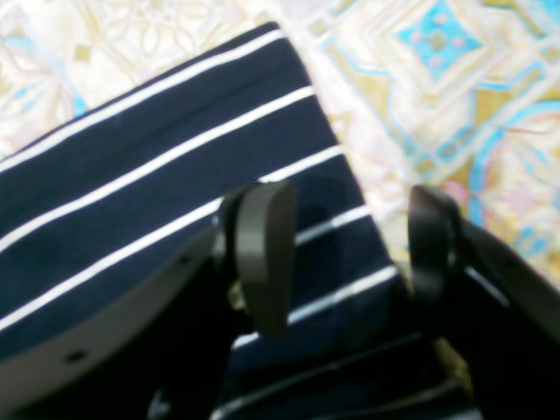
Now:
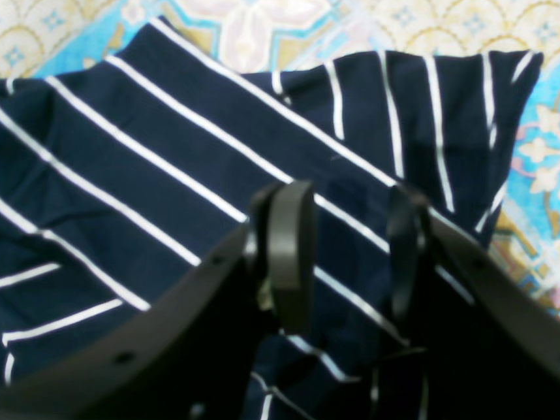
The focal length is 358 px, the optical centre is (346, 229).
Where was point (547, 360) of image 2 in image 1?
on the gripper
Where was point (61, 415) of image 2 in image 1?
on the gripper
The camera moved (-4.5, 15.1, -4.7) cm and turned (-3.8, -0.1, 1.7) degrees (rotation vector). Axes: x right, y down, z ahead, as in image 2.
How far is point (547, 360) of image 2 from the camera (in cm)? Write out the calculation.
Match in image 1: it moves with the camera, so can't triangulate
Depth ≈ 5.5 cm
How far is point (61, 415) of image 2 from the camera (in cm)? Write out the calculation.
Match in image 1: it moves with the camera, so can't triangulate
Depth ≈ 4.4 cm
